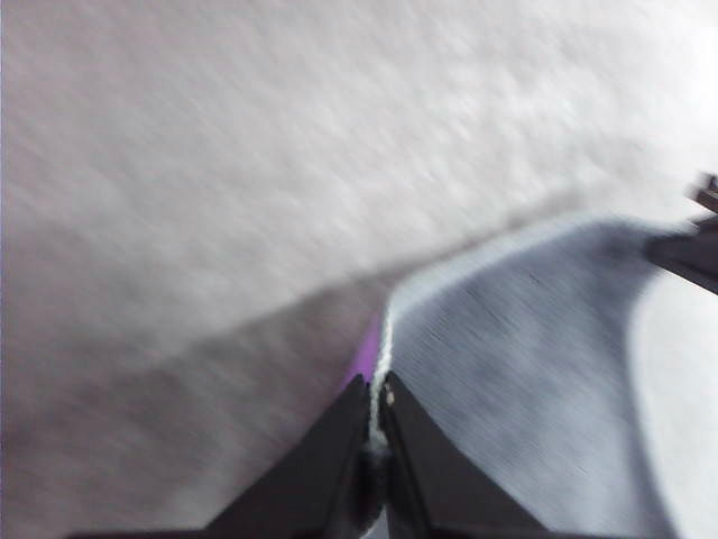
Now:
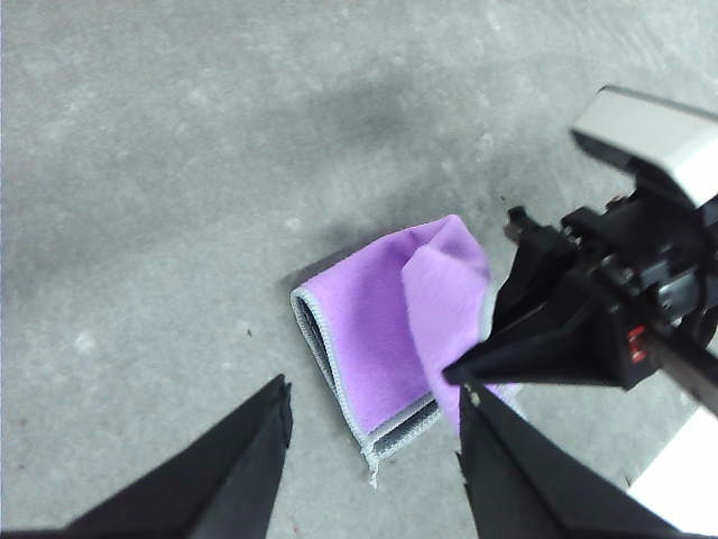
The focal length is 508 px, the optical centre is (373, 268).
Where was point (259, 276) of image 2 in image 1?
out of view
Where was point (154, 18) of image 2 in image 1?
[89, 139]
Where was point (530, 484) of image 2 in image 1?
on the gripper
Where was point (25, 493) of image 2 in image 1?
out of view
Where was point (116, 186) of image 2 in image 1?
out of view
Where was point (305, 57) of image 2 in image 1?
[381, 241]
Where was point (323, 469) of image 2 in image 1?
out of view
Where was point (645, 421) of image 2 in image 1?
out of view
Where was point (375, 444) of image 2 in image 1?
out of view
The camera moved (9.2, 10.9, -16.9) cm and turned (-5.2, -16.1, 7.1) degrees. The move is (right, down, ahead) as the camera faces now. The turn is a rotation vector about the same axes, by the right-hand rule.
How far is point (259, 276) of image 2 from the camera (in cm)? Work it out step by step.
In image 1: out of view, so can't triangulate
Estimated depth ≈ 29.9 cm
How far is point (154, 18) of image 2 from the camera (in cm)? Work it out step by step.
In image 1: (89, 139)
Lens distortion: small
Without the rotation = (89, 139) rotated by (5.2, 16.1, -7.1) degrees = (236, 131)
Parallax in y = 131 - 18 = 113 px
Pixels from centre = 131 - 268 = -137 px
Depth = (focal length * move down - pixels from centre * move ahead) / parallax = (508 * 10.9 - (-137) * (-16.9)) / 113 = (5537.2 - 2315.3) / 113 = 3221.9 / 113 = 28.5 cm
